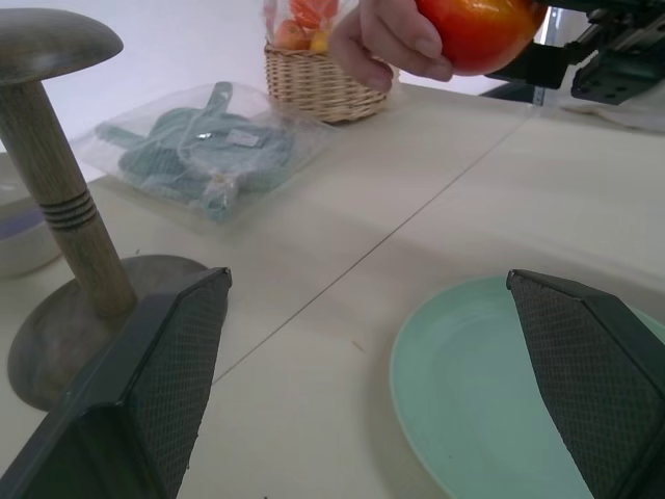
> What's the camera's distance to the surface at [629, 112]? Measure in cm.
The depth is 60.1 cm.
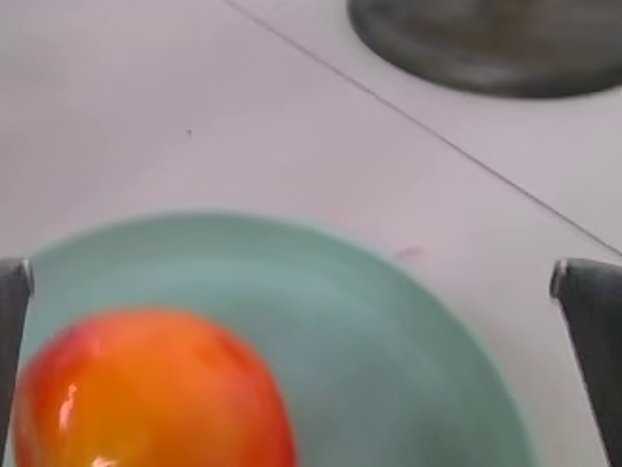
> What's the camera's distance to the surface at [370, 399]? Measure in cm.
The depth is 24.0 cm.
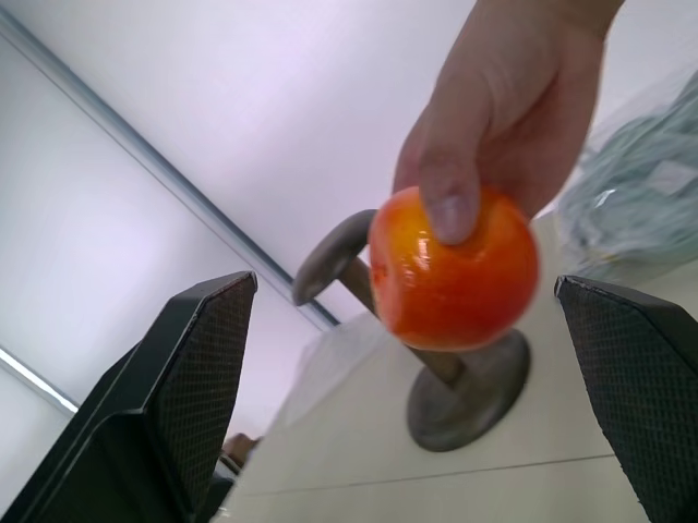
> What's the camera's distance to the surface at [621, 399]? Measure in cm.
The depth is 8.0 cm.
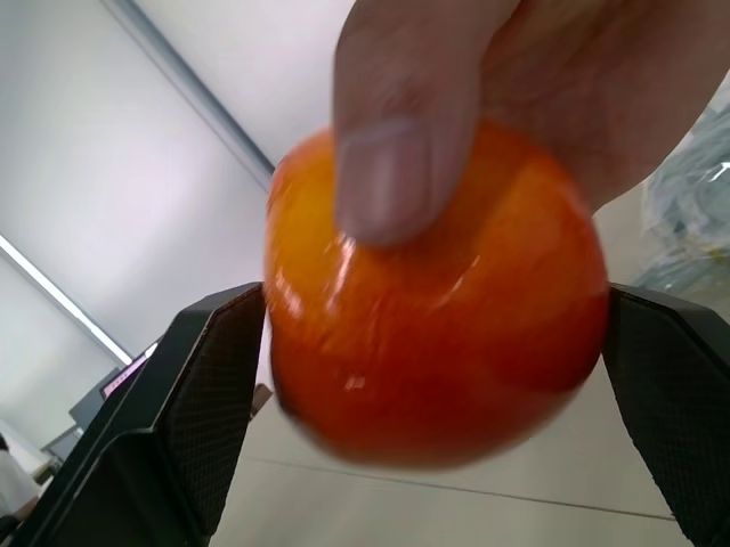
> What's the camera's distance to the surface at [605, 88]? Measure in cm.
The depth is 9.6 cm.
